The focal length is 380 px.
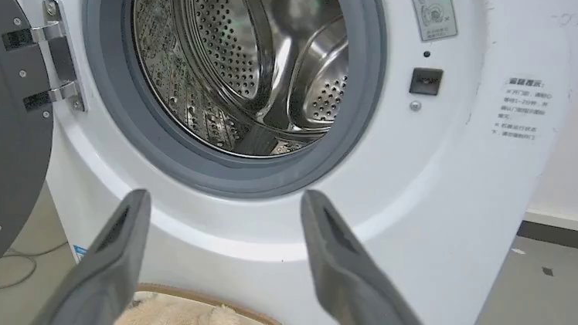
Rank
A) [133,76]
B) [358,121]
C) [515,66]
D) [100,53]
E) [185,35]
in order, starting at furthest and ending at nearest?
[185,35]
[133,76]
[100,53]
[358,121]
[515,66]

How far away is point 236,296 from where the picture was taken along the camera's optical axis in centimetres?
52.1

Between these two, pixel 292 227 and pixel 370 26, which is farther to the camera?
pixel 292 227

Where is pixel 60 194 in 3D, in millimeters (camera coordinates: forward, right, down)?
(549, -365, 51)

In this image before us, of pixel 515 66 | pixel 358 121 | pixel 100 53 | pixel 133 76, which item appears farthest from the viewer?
pixel 133 76

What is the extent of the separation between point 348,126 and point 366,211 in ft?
0.32

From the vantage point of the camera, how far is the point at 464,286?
0.41m

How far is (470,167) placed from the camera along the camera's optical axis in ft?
1.14

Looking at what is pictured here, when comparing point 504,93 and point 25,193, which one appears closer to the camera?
point 504,93

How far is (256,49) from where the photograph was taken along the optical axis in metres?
0.75

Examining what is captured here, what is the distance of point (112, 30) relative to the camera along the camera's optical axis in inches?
16.93

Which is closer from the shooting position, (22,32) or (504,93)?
(504,93)

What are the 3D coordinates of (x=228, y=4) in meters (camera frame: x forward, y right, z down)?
(0.720, -0.116, -0.301)

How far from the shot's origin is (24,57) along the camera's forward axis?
388 mm

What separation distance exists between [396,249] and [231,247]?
0.20 meters

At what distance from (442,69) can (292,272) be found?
0.912ft

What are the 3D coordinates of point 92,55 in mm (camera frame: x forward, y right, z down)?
(429, -238, -131)

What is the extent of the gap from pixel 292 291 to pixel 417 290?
147 mm

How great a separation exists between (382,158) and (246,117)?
47.4cm

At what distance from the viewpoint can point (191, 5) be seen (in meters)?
0.73

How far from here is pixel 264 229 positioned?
1.544 feet

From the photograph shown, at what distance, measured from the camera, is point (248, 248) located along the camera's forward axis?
0.48 metres

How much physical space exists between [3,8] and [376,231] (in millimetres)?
460
